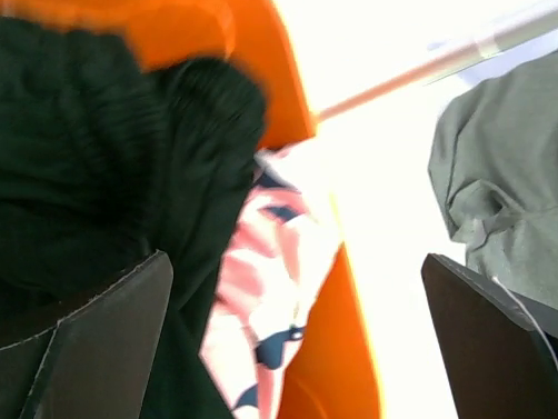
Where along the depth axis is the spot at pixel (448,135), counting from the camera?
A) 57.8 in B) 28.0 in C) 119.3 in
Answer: B) 28.0 in
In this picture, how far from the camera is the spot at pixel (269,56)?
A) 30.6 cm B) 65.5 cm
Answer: A) 30.6 cm
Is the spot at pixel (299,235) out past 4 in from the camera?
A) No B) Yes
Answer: B) Yes
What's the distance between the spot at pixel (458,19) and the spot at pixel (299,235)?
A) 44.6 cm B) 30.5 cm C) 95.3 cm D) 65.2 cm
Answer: D) 65.2 cm
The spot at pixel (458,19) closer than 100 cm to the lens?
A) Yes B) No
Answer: A) Yes
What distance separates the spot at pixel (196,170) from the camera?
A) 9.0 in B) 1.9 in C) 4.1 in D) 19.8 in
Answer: A) 9.0 in
